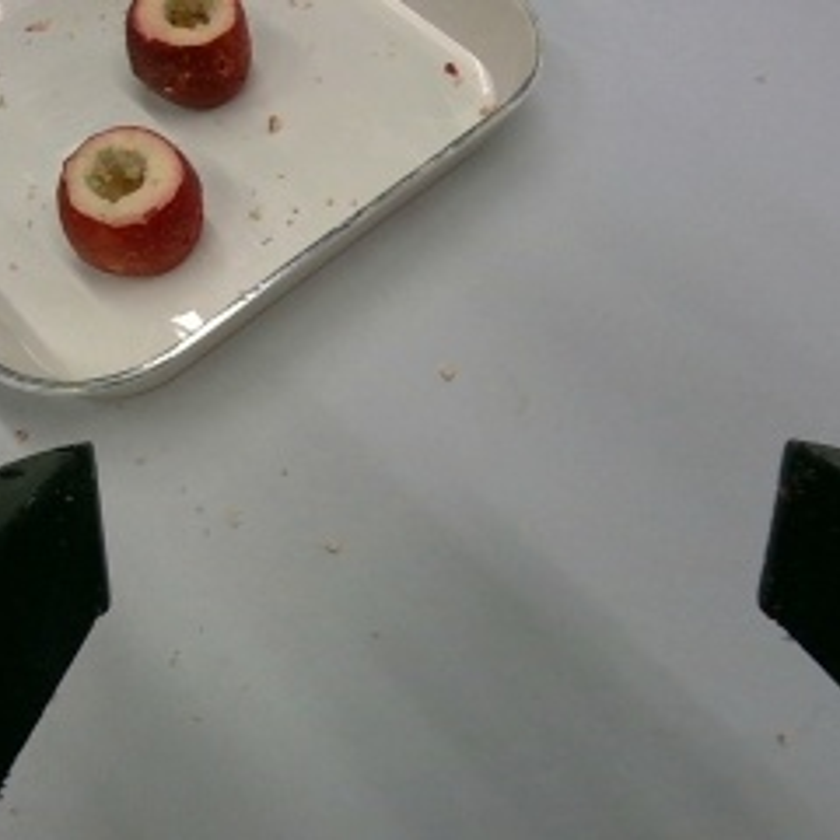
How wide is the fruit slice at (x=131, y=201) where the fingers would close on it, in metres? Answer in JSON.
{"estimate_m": 0.03}
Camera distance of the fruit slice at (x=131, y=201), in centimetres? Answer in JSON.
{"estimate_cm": 15}
